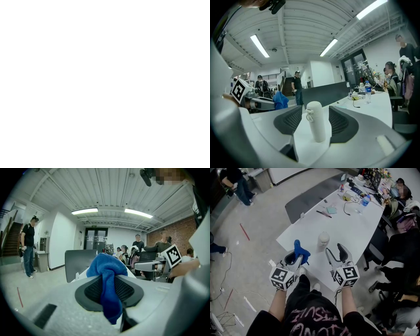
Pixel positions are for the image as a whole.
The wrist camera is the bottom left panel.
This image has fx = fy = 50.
Checking: how far is the cloth at [108, 283] from my camera right now in mm? A rough figure will do. Digits only. 87
How far away from the viewer does the spot at pixel [69, 220] sit in mm? A rough figure will do. Digits only. 2037
Distance of the spot at pixel [126, 273] from the lens in mm? A rough figure will do. Digits only. 99
So how much further back is the spot at pixel [137, 255] than the spot at pixel [106, 288], then in mm? A rough figure will do. Digits only. 1555
